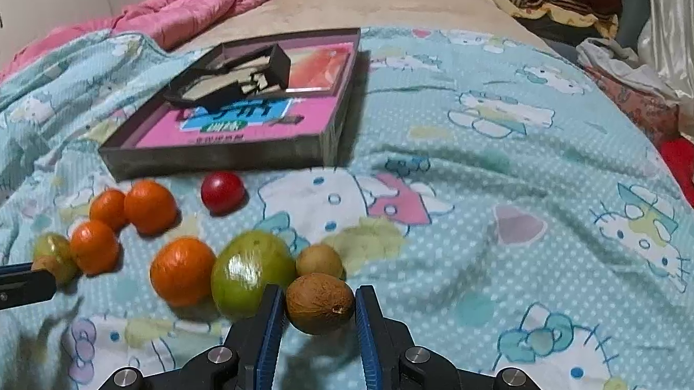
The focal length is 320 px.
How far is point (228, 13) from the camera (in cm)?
83.9
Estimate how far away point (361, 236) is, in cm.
17.2
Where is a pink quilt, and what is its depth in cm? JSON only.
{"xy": [184, 9], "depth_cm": 68.5}
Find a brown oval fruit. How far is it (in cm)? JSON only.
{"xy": [319, 302], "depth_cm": 10.9}
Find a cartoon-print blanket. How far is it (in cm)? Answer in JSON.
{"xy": [509, 221], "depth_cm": 16.4}
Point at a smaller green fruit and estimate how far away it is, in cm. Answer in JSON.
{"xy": [54, 255], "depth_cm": 17.3}
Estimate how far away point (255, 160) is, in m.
0.220
